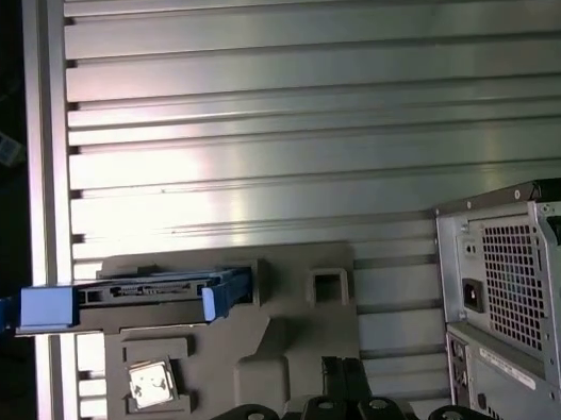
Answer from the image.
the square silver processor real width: 0.036 meters
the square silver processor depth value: 0.344 meters
